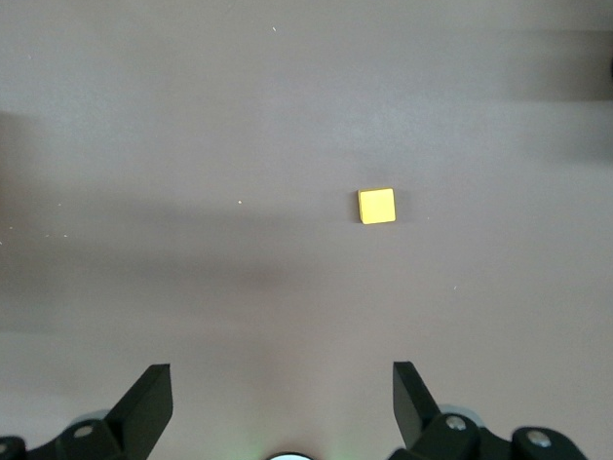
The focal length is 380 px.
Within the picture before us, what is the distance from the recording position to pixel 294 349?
676 mm

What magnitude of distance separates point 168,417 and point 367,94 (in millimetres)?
547

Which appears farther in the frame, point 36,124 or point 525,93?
point 36,124

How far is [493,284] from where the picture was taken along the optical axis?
635mm

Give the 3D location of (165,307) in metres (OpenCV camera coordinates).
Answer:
(-0.253, 0.139, 0.674)

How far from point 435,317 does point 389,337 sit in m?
0.087

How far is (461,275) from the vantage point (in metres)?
0.635

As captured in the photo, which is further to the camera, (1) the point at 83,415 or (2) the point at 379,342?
(1) the point at 83,415

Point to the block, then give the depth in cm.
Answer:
(377,205), 57.0 cm

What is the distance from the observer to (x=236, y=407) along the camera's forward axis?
704 mm

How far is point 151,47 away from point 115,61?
6.4 cm

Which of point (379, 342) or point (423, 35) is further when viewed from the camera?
point (379, 342)

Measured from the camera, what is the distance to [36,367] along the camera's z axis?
71.0 centimetres

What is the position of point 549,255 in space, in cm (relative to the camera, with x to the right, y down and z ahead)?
(40.4, 4.3, 62.1)

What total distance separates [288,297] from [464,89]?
0.442 m

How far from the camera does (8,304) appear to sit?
0.688 m

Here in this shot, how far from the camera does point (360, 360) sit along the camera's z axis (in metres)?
0.673

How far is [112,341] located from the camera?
2.271ft
